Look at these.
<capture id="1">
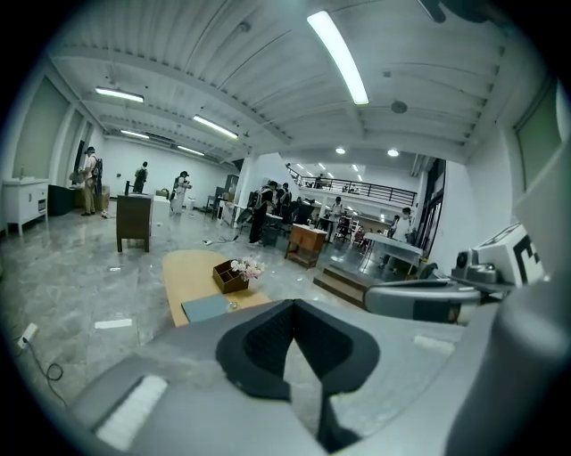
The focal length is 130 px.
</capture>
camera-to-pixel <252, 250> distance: 2.6 meters
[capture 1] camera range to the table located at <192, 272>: 0.7 meters
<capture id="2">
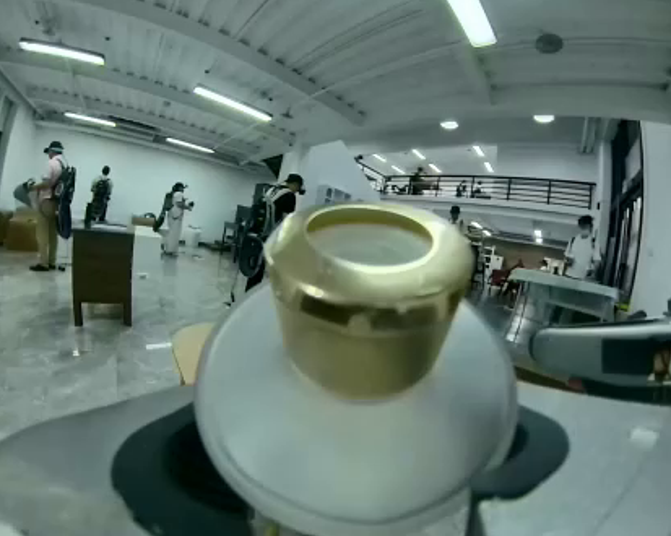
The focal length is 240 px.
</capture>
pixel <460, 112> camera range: 2.1 meters
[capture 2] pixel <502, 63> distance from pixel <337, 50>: 1.5 meters
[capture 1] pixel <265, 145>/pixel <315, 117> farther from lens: pixel <265, 145>
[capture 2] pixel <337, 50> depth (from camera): 1.9 meters
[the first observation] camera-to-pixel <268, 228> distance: 3.2 meters
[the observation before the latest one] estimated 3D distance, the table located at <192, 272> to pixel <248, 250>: 1.8 meters
